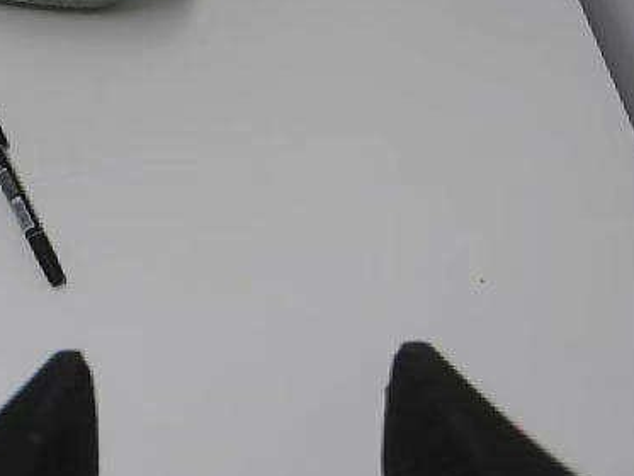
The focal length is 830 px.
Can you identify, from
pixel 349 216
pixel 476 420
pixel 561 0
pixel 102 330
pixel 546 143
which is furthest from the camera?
pixel 561 0

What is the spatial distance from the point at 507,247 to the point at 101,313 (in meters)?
0.21

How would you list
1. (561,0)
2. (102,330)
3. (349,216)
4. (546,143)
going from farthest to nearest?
(561,0) → (546,143) → (349,216) → (102,330)

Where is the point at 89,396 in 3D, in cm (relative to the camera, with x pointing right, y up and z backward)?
(-3.0, -2.1, -10.9)

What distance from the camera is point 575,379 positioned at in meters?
0.40

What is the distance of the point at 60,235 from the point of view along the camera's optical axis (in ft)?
1.34

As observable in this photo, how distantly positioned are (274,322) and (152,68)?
0.19 meters

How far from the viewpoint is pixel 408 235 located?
436 millimetres

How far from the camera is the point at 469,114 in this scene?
1.627 feet

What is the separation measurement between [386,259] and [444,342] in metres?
0.05

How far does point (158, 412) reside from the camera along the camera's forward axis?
0.36 m

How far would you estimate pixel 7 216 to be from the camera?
1.346 ft

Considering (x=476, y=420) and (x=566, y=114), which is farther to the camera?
(x=566, y=114)

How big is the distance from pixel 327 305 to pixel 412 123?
0.14m

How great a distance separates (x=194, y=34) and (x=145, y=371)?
0.761 feet

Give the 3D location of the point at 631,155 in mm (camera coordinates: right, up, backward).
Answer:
(178, 47, -492)

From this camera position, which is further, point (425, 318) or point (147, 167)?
point (147, 167)

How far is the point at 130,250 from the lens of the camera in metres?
0.41

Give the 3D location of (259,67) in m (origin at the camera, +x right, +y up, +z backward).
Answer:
(-0.035, 0.103, -0.500)

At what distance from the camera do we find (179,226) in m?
0.42

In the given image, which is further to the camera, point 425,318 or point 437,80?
point 437,80

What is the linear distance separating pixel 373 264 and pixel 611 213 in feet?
0.45

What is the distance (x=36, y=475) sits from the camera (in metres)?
0.09
